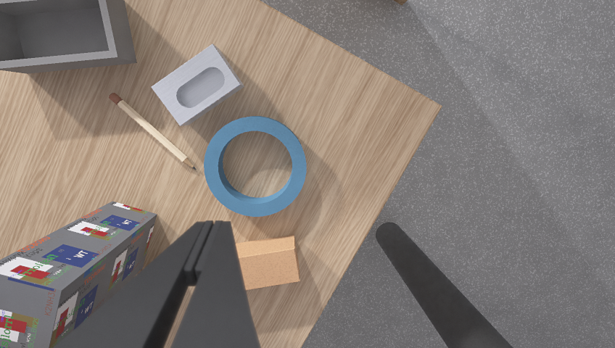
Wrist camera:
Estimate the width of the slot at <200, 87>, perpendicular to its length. About 2.2 centimeters
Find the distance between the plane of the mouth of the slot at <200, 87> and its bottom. About 1.2 centimeters
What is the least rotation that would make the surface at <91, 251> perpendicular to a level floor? About 0 degrees
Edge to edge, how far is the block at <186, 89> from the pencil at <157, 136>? About 2.6 centimeters
